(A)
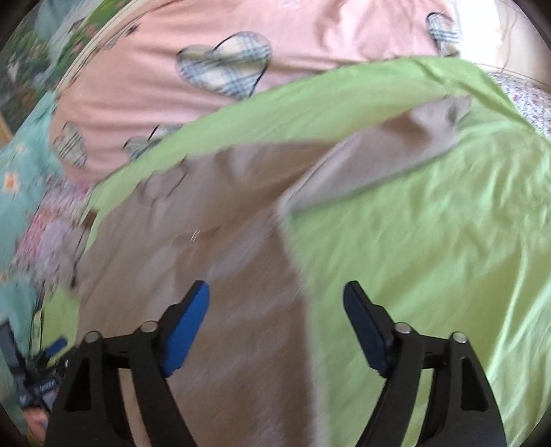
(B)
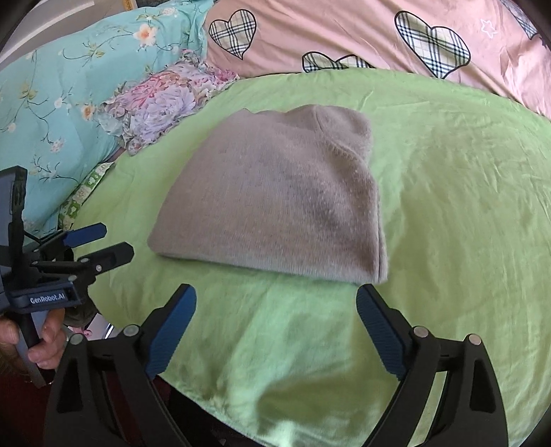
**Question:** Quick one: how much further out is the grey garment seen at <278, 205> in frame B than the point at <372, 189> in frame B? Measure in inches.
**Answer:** 1.1

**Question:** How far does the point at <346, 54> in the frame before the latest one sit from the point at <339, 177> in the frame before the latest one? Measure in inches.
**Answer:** 13.1

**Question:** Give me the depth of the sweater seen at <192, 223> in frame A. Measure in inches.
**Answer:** 12.5

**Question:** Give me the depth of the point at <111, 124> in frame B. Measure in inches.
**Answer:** 18.6

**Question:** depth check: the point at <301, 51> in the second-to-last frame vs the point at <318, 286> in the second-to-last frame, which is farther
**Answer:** point at <301, 51> in the second-to-last frame

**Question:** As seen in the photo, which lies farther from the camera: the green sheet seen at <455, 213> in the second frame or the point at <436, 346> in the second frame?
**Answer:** green sheet seen at <455, 213> in the second frame

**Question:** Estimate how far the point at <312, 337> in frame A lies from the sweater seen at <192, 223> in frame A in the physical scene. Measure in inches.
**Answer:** 9.6

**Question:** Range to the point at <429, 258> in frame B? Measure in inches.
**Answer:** 6.0

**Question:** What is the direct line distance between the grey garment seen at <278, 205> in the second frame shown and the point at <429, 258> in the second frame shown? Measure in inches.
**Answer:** 5.6

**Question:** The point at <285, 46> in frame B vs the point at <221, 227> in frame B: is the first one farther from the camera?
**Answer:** Yes.

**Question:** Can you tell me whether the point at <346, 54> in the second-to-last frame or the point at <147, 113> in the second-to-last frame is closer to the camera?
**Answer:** point at <346, 54> in the second-to-last frame

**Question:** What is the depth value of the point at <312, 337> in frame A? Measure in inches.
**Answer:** 6.1

